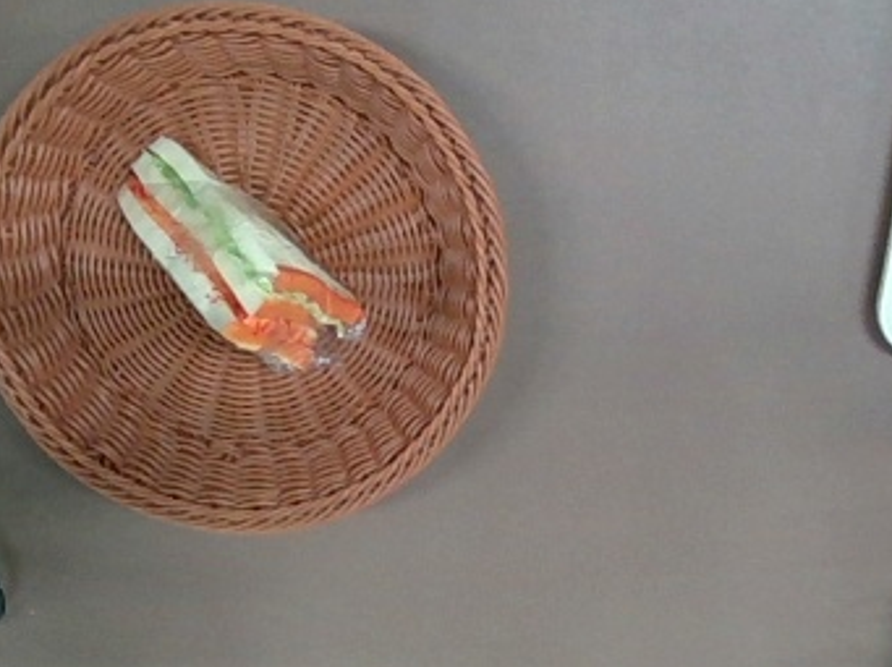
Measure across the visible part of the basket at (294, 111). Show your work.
Real size ≈ 28.9 cm
Edges: (235, 3), (235, 529)
Size in pixels = 529 − 3 = 526 px
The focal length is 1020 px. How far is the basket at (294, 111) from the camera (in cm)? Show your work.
Depth = focal length × real size ÷ size in pixels = 1020 × 28.9 ÷ 526 = 56.0 cm
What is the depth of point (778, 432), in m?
0.64
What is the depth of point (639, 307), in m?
0.62
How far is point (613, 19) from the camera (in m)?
0.58
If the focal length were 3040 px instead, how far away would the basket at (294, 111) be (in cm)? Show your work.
Depth = focal length × real size ÷ size in pixels = 3040 × 28.9 ÷ 526 = 167.0 cm
